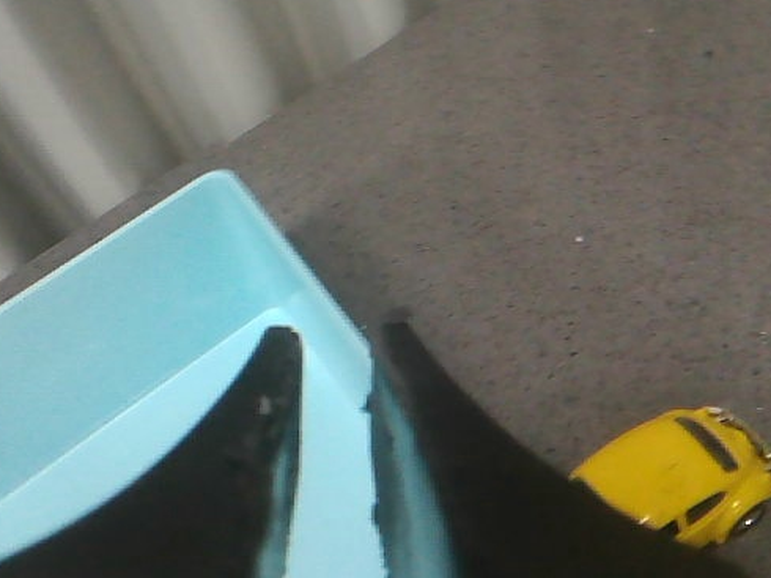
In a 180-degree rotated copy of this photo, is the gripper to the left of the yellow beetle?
No
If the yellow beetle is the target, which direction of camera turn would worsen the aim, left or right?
Left
